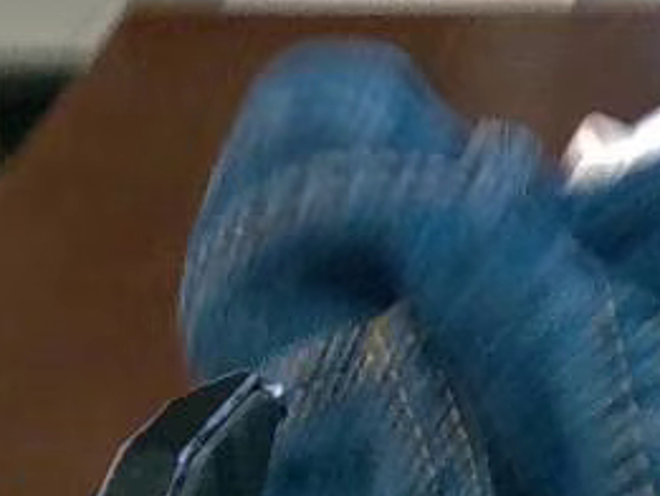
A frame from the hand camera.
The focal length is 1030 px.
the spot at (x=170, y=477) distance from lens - 8.8cm
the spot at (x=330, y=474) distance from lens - 13.4cm
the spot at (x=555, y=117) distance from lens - 49.0cm
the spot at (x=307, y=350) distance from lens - 14.9cm
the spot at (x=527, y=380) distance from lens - 12.4cm
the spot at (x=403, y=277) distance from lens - 14.4cm
